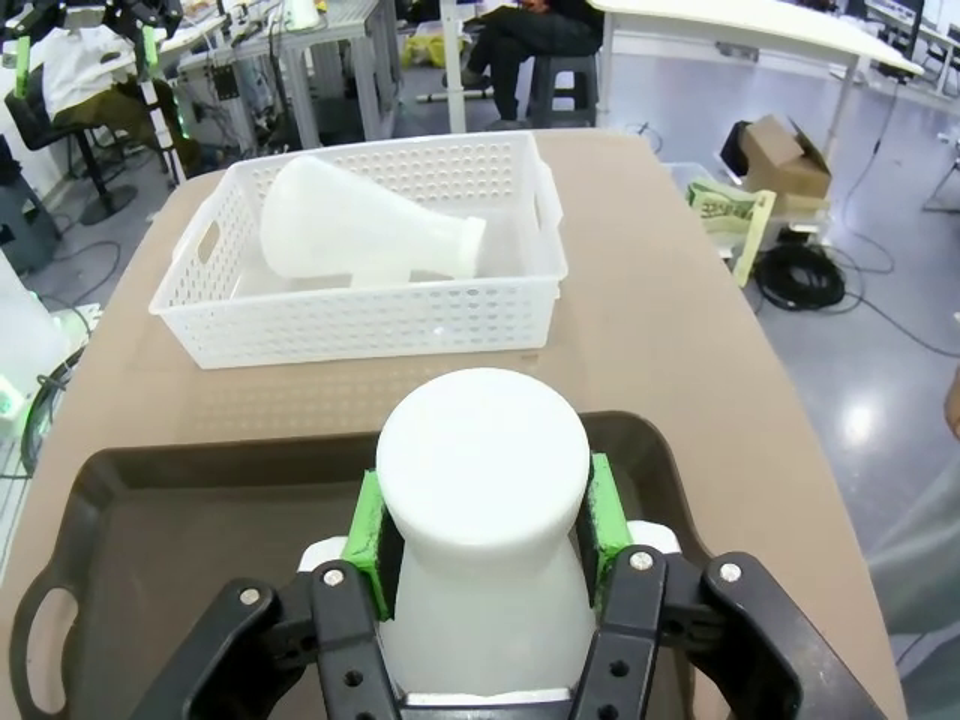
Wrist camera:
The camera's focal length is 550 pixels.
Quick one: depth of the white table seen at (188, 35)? 164.3 centimetres
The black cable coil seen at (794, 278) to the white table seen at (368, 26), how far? 180.1 centimetres
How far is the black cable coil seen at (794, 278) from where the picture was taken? 167.4 centimetres
